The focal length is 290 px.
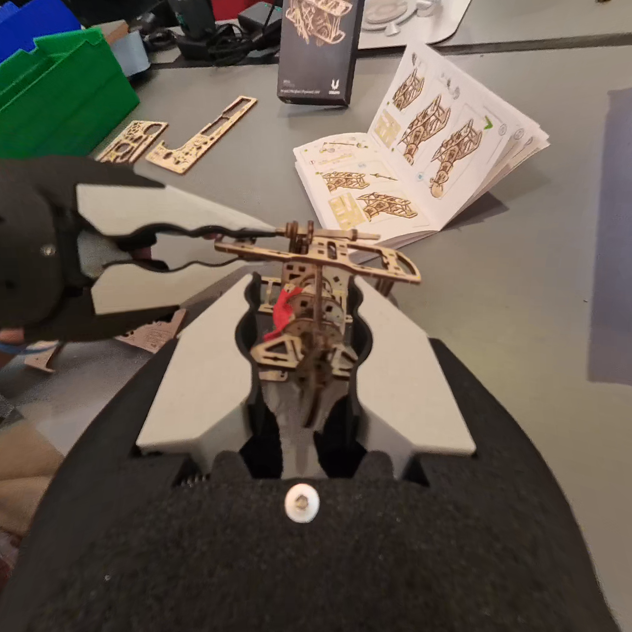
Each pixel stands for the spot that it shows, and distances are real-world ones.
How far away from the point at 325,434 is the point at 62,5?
107.3 centimetres

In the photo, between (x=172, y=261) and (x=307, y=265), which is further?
(x=172, y=261)

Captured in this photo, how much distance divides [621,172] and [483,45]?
0.815 ft

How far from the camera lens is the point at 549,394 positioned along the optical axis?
0.596ft

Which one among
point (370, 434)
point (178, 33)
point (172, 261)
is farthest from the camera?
point (178, 33)

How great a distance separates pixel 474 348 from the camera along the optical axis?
0.20 m

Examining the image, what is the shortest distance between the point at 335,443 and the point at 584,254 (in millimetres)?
224

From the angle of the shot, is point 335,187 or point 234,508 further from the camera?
point 335,187

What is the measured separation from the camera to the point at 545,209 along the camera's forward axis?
23.5cm

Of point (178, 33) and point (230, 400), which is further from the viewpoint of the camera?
point (178, 33)

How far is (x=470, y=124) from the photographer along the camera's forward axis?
213 millimetres

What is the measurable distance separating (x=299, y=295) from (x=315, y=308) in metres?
0.01

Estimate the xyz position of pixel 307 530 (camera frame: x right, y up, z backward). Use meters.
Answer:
(-0.002, -0.035, -0.048)

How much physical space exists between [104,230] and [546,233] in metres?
0.30

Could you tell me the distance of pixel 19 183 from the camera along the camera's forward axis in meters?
0.13

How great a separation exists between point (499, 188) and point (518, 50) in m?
0.22

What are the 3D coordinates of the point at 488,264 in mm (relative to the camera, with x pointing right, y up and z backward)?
(134, 41, -226)

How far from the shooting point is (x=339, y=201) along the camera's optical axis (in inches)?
10.40

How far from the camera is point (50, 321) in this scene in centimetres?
14.1

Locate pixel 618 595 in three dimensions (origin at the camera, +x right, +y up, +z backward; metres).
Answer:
(0.141, -0.130, -0.142)

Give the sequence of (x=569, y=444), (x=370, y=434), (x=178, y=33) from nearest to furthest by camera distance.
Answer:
(x=370, y=434)
(x=569, y=444)
(x=178, y=33)

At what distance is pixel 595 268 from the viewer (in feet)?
0.68

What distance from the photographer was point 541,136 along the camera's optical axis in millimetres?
198
